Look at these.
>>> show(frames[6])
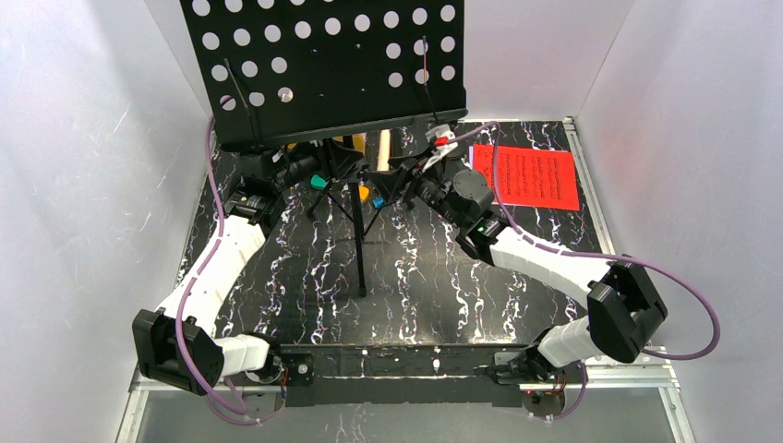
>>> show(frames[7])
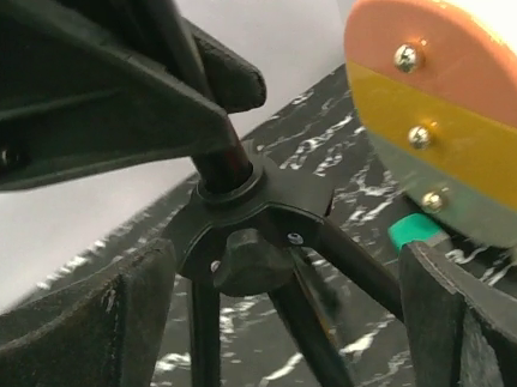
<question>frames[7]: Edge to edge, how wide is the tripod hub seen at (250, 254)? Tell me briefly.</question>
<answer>2.3 centimetres</answer>
